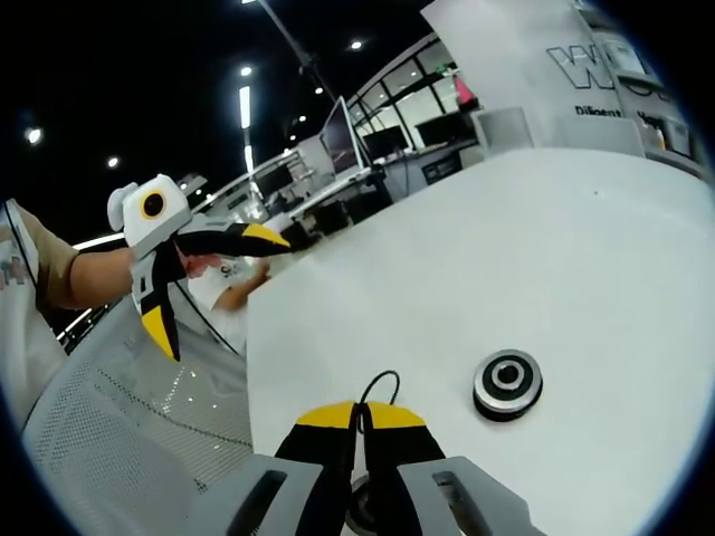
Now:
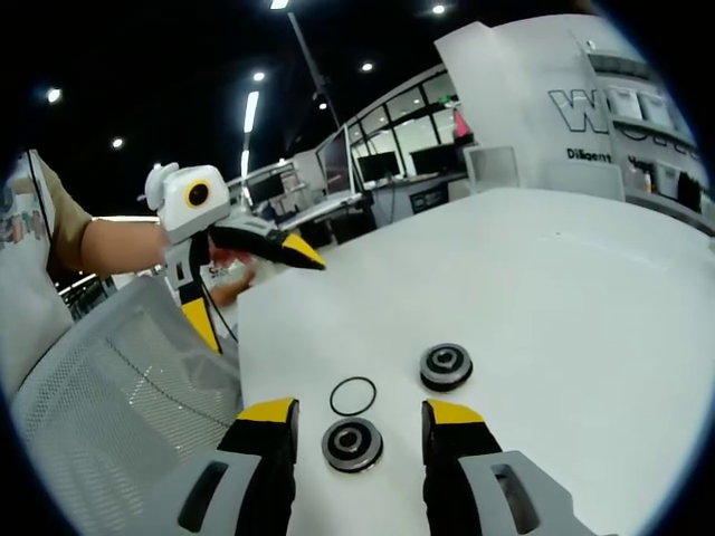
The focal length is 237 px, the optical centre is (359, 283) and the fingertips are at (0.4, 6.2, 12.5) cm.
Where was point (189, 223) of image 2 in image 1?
[150, 236]
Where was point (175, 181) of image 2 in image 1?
[130, 196]
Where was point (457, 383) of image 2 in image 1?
[522, 411]
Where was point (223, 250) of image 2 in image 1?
[194, 257]
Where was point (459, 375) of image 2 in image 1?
[527, 400]
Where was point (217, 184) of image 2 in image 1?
[170, 191]
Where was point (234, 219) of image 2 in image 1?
[195, 222]
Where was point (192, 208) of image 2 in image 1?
[150, 219]
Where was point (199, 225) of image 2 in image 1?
[161, 235]
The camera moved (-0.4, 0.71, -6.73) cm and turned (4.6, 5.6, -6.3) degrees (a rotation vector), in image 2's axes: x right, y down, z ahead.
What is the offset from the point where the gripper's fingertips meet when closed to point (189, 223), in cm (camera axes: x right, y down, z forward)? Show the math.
Match in image 1: (150, 236)
Lens distortion: too large to triangulate
Depth by eye ≈ 17.8 cm
Right of the camera ≈ -16.3 cm
Down from the camera ≈ -5.8 cm
Offset = (right, down, depth) − fingertips = (-16.3, -5.8, 17.8) − (0.4, 6.2, 12.5) = (-16.7, -12.0, 5.3) cm
Between the fingers? no
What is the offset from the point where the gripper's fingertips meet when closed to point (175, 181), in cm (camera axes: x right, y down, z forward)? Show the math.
Match in image 1: (130, 196)
Lens distortion: too large to triangulate
Depth by eye ≈ 15.1 cm
Right of the camera ≈ -16.7 cm
Down from the camera ≈ -9.3 cm
Offset = (right, down, depth) − fingertips = (-16.7, -9.3, 15.1) − (0.4, 6.2, 12.5) = (-17.1, -15.5, 2.6) cm
Between the fingers? no
